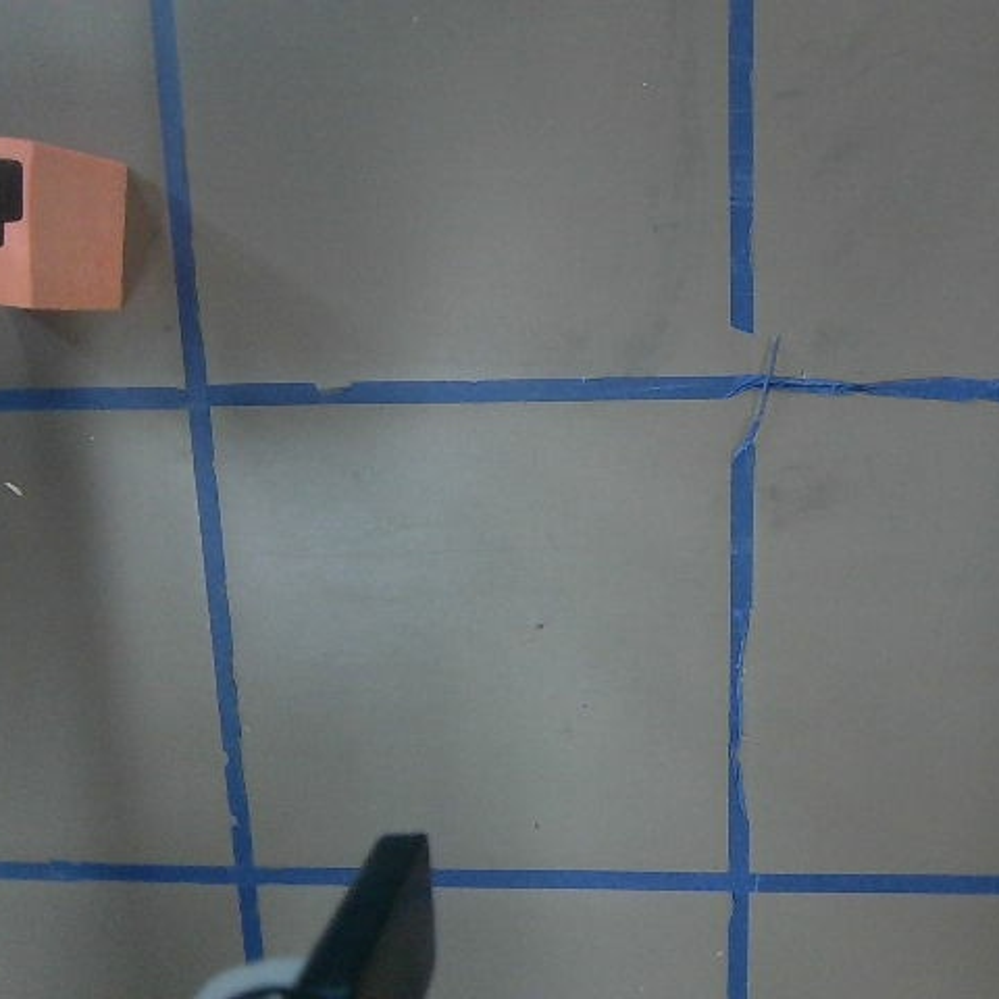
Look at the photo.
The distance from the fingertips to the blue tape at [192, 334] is 36.7 cm.
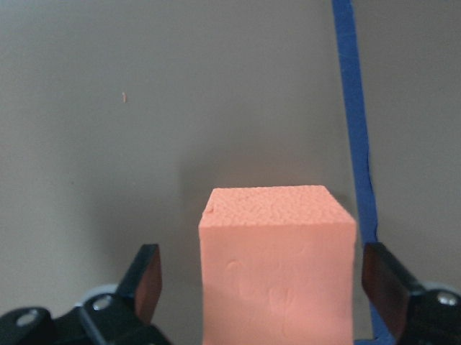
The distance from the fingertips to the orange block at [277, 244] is 3.5 cm.
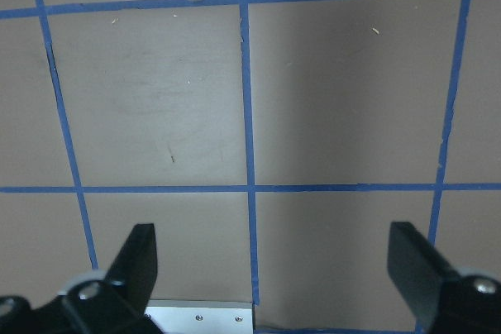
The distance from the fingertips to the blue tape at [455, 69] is 38.2 cm.
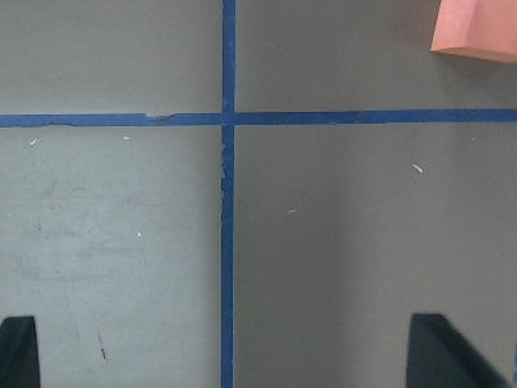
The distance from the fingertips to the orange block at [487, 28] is 34.1 cm.
